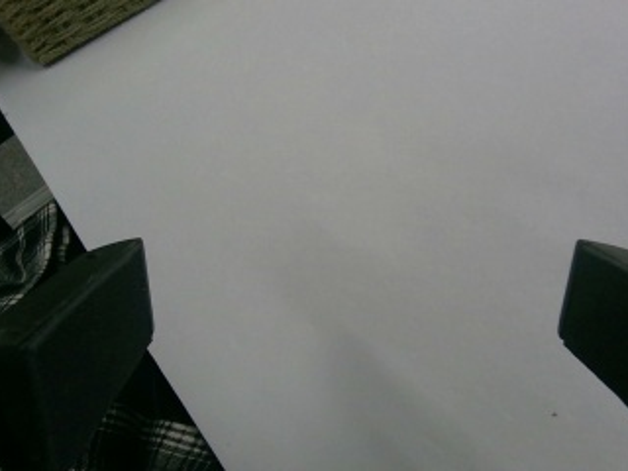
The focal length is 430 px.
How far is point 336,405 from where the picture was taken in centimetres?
17.7

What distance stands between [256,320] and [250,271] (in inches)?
1.05

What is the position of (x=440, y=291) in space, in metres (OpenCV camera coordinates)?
(0.057, 0.025, 0.193)

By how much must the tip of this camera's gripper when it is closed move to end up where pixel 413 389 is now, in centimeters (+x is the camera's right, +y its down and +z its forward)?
(3.2, 5.7, 6.2)

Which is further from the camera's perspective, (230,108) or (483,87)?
(230,108)

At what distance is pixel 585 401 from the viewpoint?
0.527 ft

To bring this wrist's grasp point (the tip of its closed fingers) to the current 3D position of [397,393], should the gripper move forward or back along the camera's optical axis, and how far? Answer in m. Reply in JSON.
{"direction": "forward", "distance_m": 0.062}

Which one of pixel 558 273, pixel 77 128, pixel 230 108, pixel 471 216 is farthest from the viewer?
pixel 77 128

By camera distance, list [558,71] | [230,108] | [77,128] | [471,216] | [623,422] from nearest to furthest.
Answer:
[623,422] → [471,216] → [558,71] → [230,108] → [77,128]

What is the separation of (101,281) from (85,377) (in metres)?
0.016

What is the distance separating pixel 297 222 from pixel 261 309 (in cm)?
5.0

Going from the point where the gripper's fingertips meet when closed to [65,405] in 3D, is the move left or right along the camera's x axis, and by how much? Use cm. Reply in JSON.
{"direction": "left", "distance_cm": 4.5}

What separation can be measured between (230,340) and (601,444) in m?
0.153

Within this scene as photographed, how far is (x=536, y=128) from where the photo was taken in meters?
0.227

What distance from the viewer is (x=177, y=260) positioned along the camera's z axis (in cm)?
22.9

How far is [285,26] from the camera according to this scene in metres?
0.317

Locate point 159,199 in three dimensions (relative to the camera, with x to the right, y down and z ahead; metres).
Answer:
(-0.092, -0.022, 0.253)

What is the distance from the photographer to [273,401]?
7.18 inches

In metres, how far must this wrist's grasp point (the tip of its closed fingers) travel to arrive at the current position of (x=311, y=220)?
0.114

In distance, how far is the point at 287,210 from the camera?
0.232 meters

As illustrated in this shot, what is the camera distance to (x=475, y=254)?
7.82 inches

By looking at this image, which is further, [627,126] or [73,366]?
[627,126]

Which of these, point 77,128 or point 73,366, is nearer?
point 73,366

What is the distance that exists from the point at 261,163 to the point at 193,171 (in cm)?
4.4

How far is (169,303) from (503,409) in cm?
15.9

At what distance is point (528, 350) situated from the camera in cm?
17.3

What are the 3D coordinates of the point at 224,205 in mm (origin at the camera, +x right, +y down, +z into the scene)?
(-51, -17, 241)
